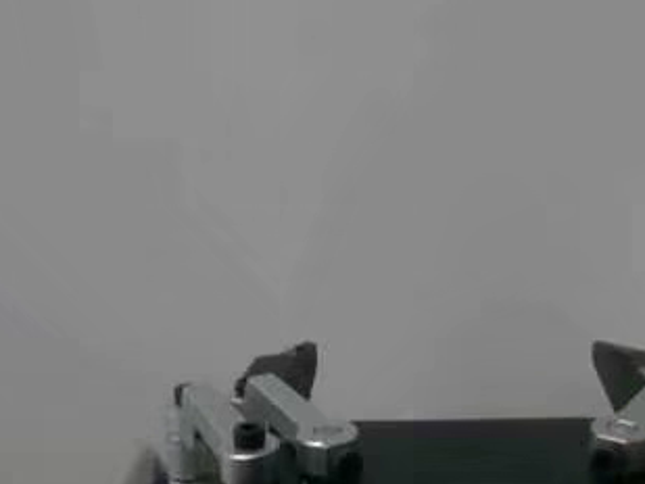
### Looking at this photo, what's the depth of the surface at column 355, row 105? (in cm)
About 70.4 centimetres.

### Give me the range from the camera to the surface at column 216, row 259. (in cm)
About 80.9 centimetres.

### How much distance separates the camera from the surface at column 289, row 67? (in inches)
About 28.3 inches.

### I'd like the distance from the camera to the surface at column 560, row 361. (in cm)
About 68.8 centimetres.

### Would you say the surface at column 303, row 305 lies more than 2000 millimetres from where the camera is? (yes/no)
No.

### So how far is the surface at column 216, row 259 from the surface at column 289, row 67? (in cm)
About 23.6 centimetres.

